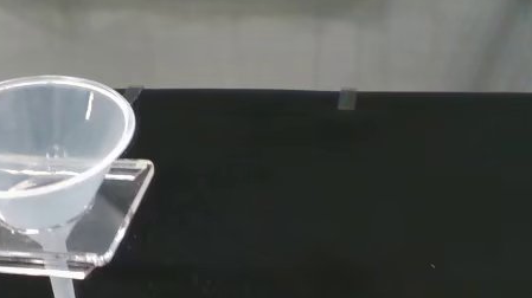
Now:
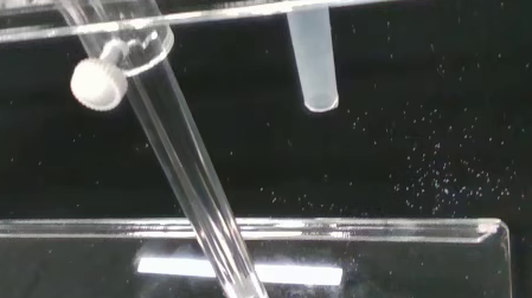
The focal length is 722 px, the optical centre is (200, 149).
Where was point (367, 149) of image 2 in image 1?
out of view
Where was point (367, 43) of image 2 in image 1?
[154, 252]
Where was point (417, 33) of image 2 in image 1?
[187, 251]
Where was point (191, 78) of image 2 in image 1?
hidden
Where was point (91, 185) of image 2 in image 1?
out of view
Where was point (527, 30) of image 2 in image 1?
[254, 261]
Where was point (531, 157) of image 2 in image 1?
out of view
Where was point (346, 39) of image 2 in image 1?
[141, 247]
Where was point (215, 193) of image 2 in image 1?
out of view
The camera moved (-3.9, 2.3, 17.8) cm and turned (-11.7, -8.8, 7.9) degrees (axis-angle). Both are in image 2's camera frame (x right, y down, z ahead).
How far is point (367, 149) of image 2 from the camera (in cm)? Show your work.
In image 1: out of view, so can't triangulate
Depth by eye: about 35.8 cm
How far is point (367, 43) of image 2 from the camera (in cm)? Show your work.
In image 1: (154, 252)
Lens distortion: small
Without the rotation = (154, 252) rotated by (11.7, 8.8, -7.9) degrees = (269, 102)
Parallax in x = 269 - 367 = -98 px
Pixels from centre = 269 - 200 = 69 px
Depth = (focal length * move right - pixels from centre * move ahead) / parallax = (722 * (-3.9) - 69 * 17.8) / (-98) = (-2815.8 - 1228.2) / (-98) = -4044 / (-98) = 41.3 cm
